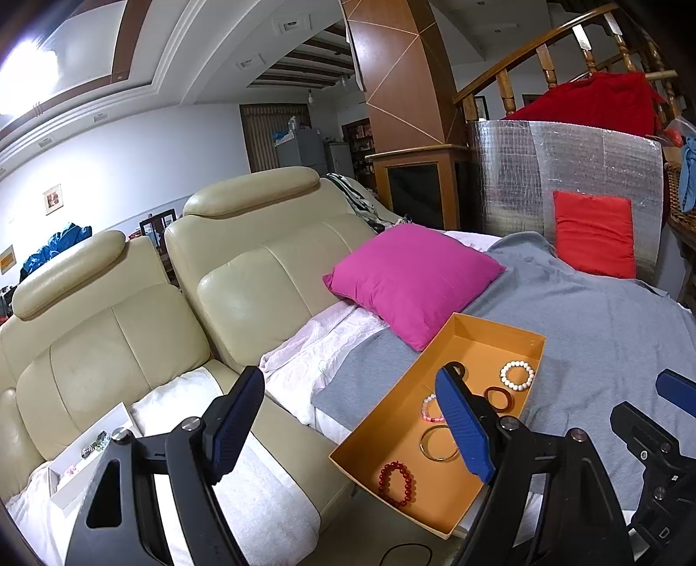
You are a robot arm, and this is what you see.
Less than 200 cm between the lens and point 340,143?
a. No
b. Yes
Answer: a
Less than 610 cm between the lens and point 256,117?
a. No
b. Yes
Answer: b
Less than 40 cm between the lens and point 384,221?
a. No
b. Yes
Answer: a
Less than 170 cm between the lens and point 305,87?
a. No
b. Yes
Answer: a
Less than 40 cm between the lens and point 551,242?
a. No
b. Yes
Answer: a
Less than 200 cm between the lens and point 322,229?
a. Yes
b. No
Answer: a
